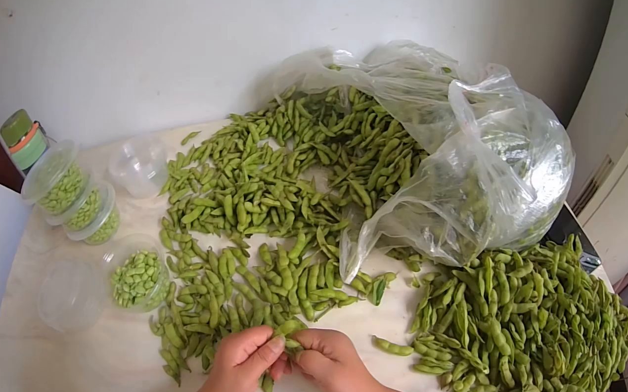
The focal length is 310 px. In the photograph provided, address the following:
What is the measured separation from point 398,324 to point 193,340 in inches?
10.30

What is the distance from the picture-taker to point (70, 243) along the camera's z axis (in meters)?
0.434

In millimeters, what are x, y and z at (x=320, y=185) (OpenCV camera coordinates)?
(11, -17, 504)

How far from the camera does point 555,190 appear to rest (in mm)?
303

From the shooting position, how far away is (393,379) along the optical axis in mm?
305

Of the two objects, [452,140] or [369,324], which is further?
[369,324]

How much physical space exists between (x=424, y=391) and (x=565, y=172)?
1.122ft

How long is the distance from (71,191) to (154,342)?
236 millimetres

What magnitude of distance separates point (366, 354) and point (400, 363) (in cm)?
4.4

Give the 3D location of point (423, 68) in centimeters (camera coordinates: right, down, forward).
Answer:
(21.4, -25.3, 53.6)

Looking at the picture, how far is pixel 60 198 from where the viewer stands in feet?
1.010

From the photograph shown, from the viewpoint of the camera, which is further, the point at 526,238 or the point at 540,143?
the point at 526,238

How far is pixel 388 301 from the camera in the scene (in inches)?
14.67

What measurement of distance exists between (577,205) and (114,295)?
0.994 meters

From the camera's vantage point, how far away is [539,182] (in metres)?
0.301

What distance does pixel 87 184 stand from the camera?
357 millimetres

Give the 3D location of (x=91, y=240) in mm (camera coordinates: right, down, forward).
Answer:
(-373, 70, 406)

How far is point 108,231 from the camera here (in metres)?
0.425

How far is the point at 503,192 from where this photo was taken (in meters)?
0.269

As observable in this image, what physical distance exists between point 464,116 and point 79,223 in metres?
0.549
